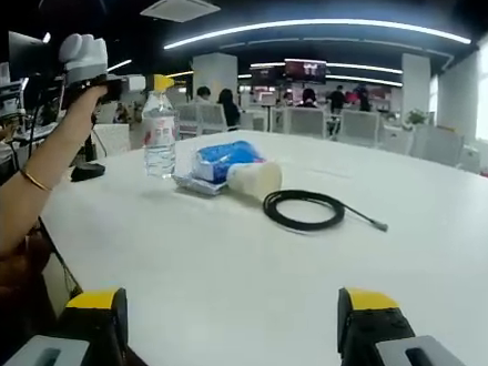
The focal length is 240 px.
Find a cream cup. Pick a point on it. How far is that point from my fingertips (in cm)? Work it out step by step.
Where the fingertips would meet: at (245, 282), depth ~ 12.8 cm
Cream cup: at (254, 180), depth ~ 38.6 cm
Ahead = object depth - fingertip depth = 38.6 - 12.8 = 25.8 cm
Right of the fingertips ~ 3.7 cm
Down from the fingertips ~ -6.6 cm
Straight-line distance = sqrt(ahead**2 + right**2 + down**2) = sqrt(25.8**2 + 3.7**2 + (-6.6)**2) = 26.9 cm
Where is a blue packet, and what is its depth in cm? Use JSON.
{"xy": [224, 159], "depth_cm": 47.2}
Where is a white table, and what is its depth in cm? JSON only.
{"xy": [217, 272], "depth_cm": 24.3}
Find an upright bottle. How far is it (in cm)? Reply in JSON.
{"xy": [159, 140], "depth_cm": 39.6}
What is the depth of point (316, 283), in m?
0.22
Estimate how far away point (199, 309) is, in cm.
19.1
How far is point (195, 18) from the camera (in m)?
3.65
